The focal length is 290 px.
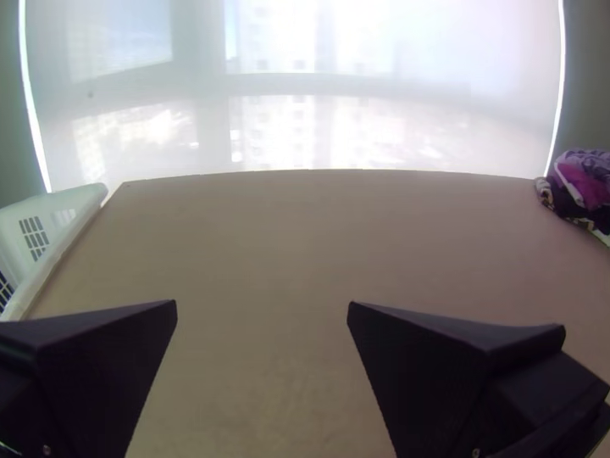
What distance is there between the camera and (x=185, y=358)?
0.210 m

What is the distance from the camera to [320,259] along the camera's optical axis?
336 mm

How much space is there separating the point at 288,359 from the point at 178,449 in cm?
11.3

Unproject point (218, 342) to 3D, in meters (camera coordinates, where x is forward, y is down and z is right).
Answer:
(0.229, 0.097, -0.072)

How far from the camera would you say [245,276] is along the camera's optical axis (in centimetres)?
30.5

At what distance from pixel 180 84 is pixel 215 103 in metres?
0.104

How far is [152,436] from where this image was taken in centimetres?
14.6

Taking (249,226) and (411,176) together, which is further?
(411,176)

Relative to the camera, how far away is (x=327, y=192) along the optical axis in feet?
1.613

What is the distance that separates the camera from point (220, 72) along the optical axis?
0.620 meters

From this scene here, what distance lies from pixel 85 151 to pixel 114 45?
0.318 metres

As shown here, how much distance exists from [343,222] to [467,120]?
670mm

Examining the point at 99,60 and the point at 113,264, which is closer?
the point at 113,264

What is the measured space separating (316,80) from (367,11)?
0.810 feet

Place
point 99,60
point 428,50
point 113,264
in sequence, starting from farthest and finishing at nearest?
point 428,50 → point 99,60 → point 113,264

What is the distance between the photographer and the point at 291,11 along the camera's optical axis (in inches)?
22.38

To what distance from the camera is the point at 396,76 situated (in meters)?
0.684

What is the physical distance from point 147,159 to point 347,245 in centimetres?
62.0

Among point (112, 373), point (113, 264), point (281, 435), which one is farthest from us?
point (113, 264)

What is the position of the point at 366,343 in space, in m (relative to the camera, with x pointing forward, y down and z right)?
(0.096, 0.040, 0.023)

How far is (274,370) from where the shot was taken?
211 mm

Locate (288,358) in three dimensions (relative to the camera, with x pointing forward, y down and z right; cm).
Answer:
(22.2, 10.5, -1.1)

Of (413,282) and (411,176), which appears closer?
(413,282)
